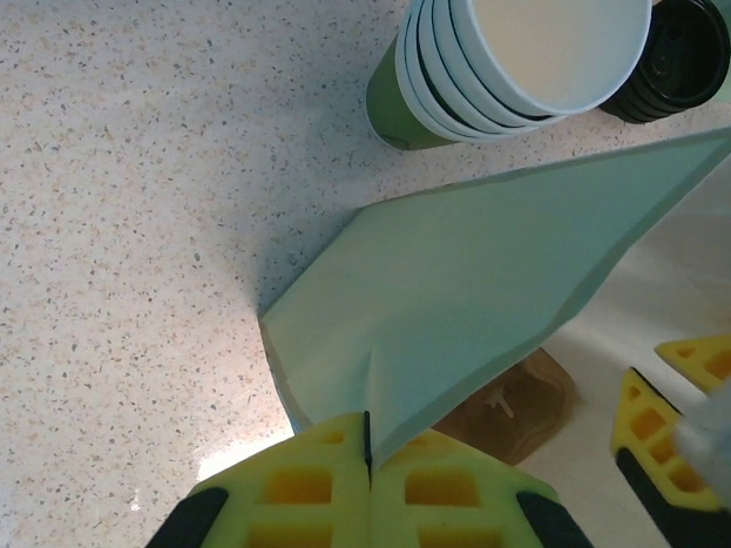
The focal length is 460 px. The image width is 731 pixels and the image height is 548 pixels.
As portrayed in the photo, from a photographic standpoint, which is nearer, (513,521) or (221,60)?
(513,521)

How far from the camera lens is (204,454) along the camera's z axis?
0.320m

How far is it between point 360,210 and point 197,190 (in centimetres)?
11.2

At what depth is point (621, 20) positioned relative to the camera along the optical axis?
189 millimetres

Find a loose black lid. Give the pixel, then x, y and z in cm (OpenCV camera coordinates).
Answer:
[684, 55], at (25.1, -17.2, 35.5)

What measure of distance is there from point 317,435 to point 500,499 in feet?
0.106

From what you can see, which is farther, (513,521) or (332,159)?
(332,159)

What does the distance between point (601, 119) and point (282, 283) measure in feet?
1.005

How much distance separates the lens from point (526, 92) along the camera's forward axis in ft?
0.574

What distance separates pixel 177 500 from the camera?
31.7 cm

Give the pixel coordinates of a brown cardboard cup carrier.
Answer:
[523,401]

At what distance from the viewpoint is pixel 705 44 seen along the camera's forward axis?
1.147 feet

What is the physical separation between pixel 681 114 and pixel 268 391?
440 millimetres

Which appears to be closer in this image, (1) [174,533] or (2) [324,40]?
(1) [174,533]

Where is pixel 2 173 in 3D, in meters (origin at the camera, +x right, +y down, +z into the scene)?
(-0.218, -0.061, 0.271)

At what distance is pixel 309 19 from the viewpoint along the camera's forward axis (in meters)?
0.315

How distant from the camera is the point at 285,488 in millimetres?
71

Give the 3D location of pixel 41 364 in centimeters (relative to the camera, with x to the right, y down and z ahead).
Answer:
(-20.5, 5.7, 28.6)

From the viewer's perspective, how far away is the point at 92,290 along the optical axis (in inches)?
11.43
